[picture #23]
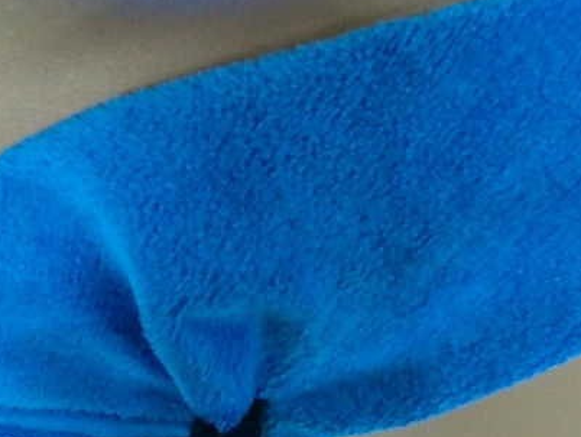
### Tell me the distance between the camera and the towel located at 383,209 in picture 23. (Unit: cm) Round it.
From where the picture was taken, the towel located at 383,209 in picture 23 is about 13 centimetres away.

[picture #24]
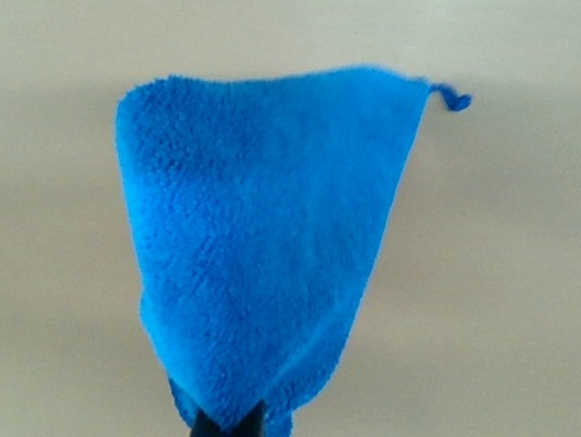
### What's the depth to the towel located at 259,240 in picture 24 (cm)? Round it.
The depth of the towel located at 259,240 in picture 24 is 13 centimetres.

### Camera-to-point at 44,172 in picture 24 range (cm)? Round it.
The point at 44,172 in picture 24 lies at roughly 44 centimetres from the camera.

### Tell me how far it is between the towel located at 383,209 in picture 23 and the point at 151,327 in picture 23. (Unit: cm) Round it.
The estimated distance from the point at 151,327 in picture 23 to the towel located at 383,209 in picture 23 is 6 centimetres.

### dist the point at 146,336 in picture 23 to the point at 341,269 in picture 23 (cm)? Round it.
A string stretched from the point at 146,336 in picture 23 to the point at 341,269 in picture 23 would measure 5 centimetres.

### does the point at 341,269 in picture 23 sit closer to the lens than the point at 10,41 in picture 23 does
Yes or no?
No

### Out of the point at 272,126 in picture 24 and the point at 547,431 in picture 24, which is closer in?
Of the point at 272,126 in picture 24 and the point at 547,431 in picture 24, the lower depth value goes to the point at 272,126 in picture 24.

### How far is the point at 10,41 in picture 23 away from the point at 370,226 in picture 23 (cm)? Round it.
A string stretched from the point at 10,41 in picture 23 to the point at 370,226 in picture 23 would measure 8 centimetres.

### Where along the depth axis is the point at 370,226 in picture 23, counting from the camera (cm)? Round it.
Looking through the camera, the point at 370,226 in picture 23 is about 13 centimetres away.

